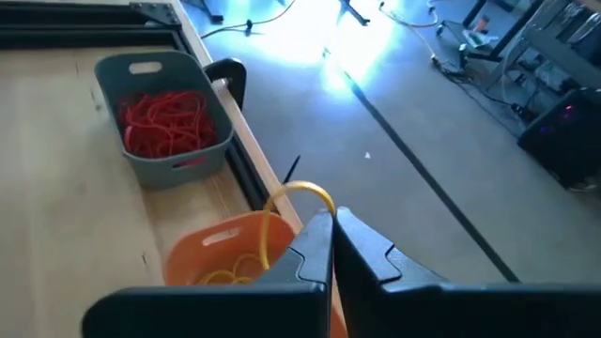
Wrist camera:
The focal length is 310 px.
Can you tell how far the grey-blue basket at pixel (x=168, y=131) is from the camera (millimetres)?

It's roughly 310 mm from the lens.

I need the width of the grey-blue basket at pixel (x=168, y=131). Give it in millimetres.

I'd estimate 103 mm.

